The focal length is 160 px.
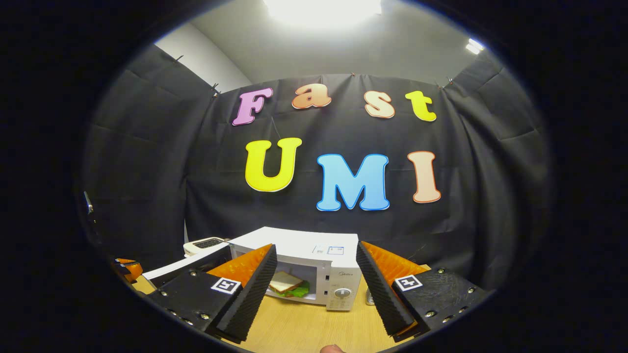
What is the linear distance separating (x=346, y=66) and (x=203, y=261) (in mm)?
2451

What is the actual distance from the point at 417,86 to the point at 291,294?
4.686ft

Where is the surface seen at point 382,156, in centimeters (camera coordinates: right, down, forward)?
(32.7, -13.1, 71.4)

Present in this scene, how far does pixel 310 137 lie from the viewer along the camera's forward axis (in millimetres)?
780

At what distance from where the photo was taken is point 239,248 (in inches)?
15.36

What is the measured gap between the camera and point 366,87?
792mm

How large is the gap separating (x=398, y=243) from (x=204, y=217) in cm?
108.8

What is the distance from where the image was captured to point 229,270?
0.086 metres

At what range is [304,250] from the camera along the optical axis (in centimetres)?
40.6

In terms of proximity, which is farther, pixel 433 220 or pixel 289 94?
pixel 289 94

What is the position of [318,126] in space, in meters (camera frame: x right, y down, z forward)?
(0.016, -0.316, 0.783)

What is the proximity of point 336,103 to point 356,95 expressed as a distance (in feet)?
0.475

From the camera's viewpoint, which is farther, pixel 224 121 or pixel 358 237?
pixel 224 121

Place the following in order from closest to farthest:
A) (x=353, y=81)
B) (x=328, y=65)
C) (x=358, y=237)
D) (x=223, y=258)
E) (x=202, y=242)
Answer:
(x=223, y=258), (x=202, y=242), (x=358, y=237), (x=353, y=81), (x=328, y=65)

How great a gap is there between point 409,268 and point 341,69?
7.886ft

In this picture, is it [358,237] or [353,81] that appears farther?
[353,81]

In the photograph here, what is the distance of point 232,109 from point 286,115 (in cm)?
43.4

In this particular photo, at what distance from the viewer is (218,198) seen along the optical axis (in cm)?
77.7

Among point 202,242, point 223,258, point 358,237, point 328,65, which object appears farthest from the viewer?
point 328,65

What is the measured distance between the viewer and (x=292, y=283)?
0.400 metres

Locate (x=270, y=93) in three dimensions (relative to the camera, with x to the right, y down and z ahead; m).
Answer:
(-0.298, -0.650, 0.868)

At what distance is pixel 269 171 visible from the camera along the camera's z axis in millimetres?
776

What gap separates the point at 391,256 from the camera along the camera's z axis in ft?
0.357
